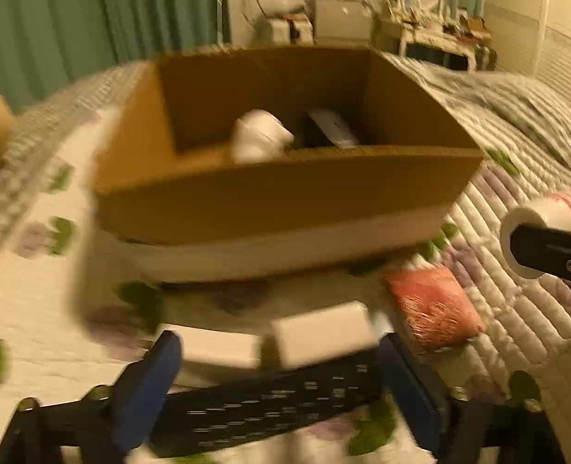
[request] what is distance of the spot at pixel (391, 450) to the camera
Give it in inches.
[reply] 5.0 inches
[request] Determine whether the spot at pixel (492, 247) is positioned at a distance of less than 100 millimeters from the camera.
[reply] No
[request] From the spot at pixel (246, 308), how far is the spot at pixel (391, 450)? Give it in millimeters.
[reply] 139 millimeters
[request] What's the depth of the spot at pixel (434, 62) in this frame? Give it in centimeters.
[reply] 195.9 centimeters
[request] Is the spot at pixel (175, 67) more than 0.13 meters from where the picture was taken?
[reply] Yes
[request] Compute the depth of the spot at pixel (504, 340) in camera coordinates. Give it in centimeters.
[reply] 15.2 centimeters
